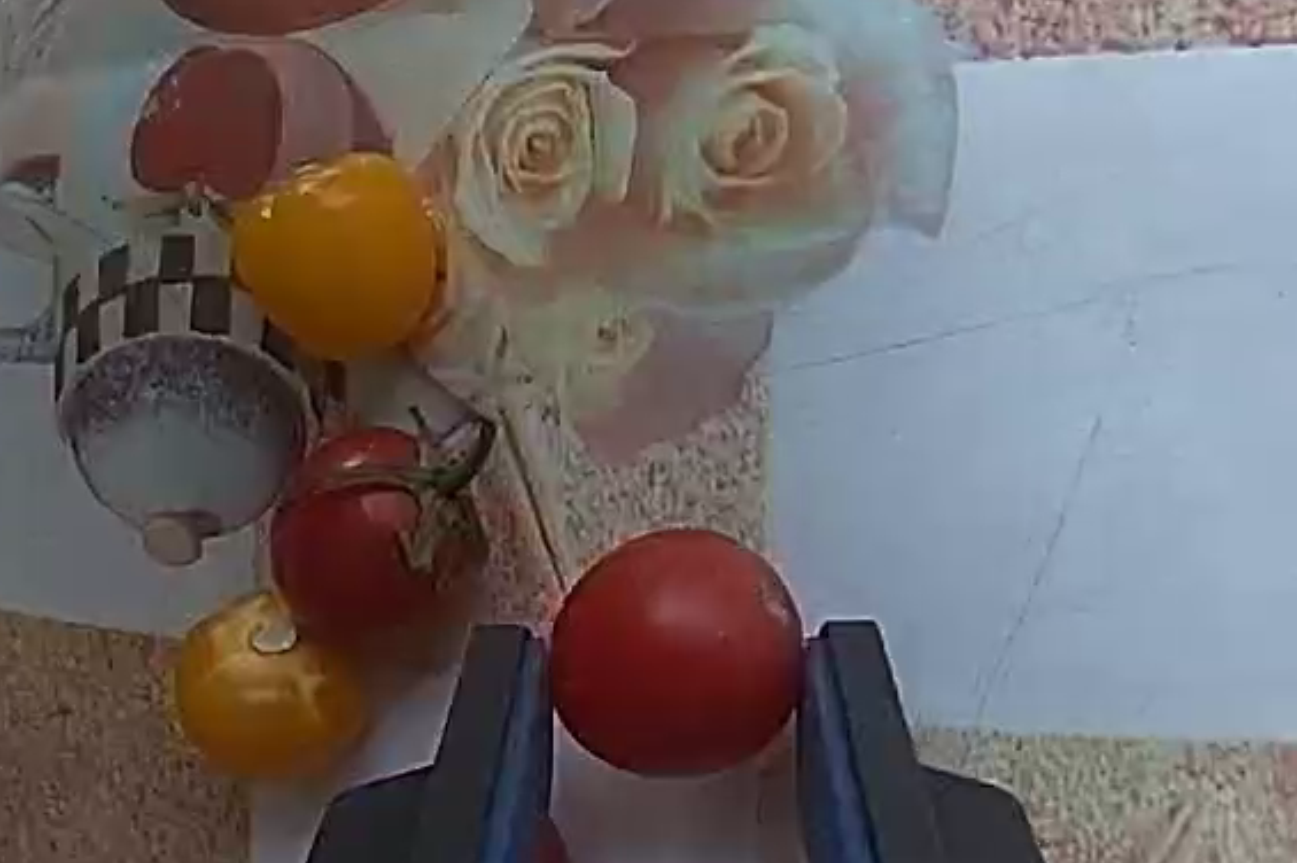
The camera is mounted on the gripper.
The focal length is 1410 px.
For a narrow frame that holds only half the photo, left or right, which half should go in so the yellow tomato located at (x=336, y=246) is included?
left
In pixel coordinates, is x of the yellow tomato located at (x=336, y=246) minus x of the red tomato located at (x=680, y=630) negative or positive?
negative
